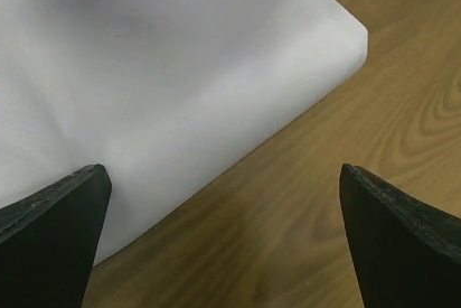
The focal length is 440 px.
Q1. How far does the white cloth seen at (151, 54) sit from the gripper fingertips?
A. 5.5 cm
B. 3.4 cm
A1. A.

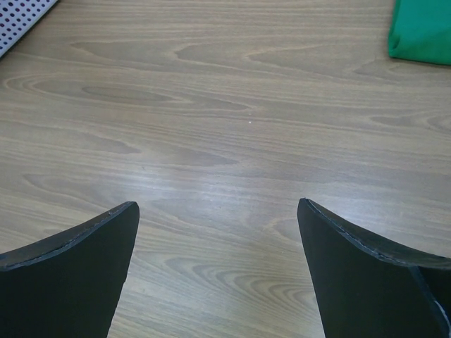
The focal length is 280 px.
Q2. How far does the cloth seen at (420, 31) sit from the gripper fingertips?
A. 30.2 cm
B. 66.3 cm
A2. A.

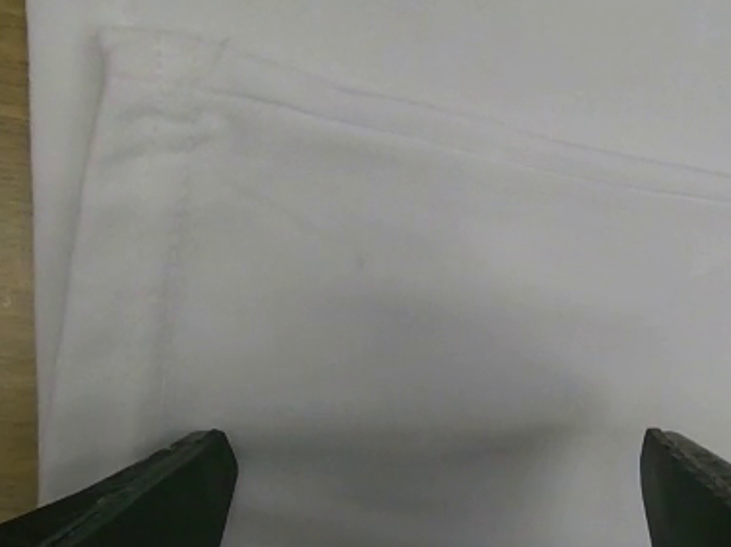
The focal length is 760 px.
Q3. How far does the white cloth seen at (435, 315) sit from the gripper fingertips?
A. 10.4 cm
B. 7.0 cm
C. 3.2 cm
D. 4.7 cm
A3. C.

